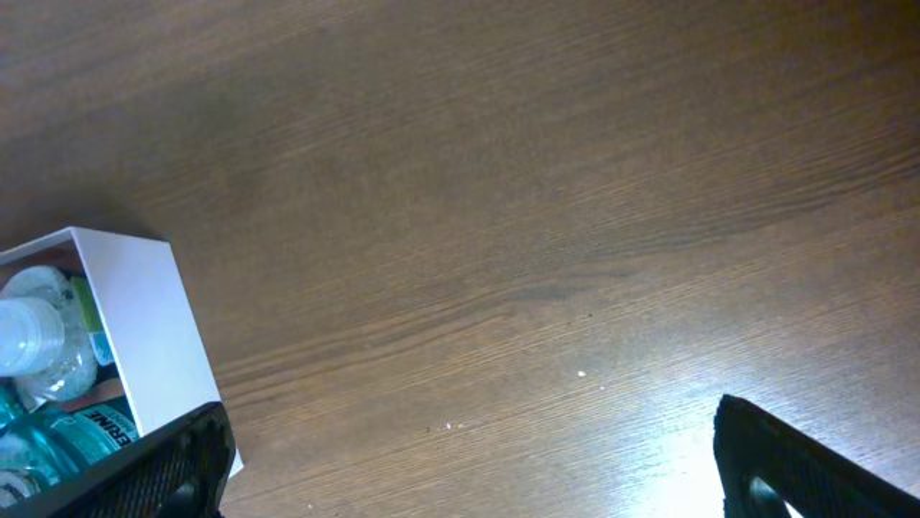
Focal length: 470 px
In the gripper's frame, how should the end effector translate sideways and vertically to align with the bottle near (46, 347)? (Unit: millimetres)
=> Left: 227 millimetres / down: 80 millimetres
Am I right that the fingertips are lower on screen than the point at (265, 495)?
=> No
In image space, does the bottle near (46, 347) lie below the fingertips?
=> No
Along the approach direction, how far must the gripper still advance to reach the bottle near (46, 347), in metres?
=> 0.138 metres
